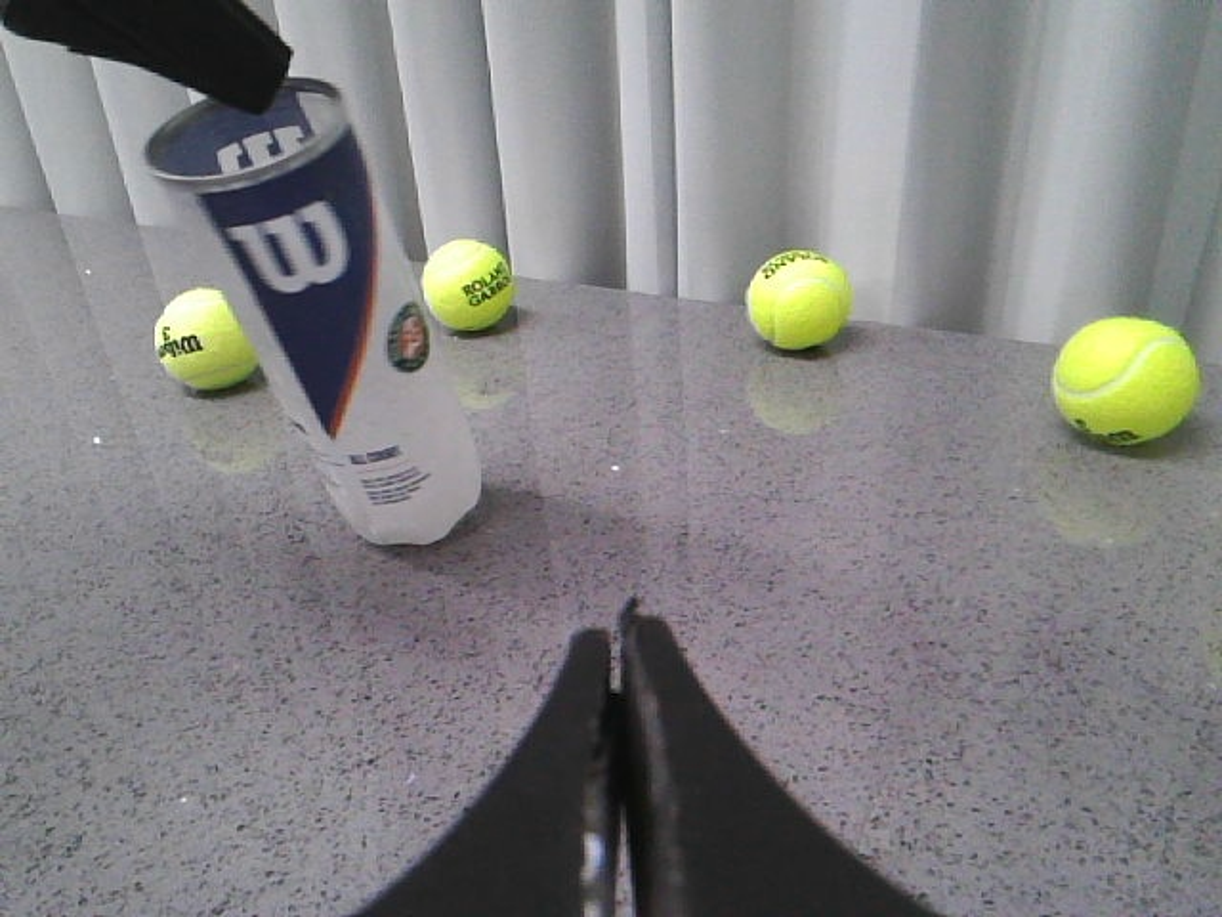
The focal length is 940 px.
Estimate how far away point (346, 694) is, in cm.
37.2
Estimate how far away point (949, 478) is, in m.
0.49
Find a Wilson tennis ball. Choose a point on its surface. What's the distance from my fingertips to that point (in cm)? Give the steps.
Where the fingertips would meet: pixel (628, 694), depth ≈ 11.7 cm
Wilson tennis ball: pixel (1127, 377), depth ≈ 47.9 cm
Ahead = object depth - fingertip depth = 47.9 - 11.7 = 36.2 cm
Right of the fingertips ≈ 26.1 cm
Down from the fingertips ≈ -6.2 cm
Straight-line distance = √(ahead² + right² + down²) = √(36.2² + 26.1² + (-6.2)²) = 45.1 cm
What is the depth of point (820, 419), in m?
0.56
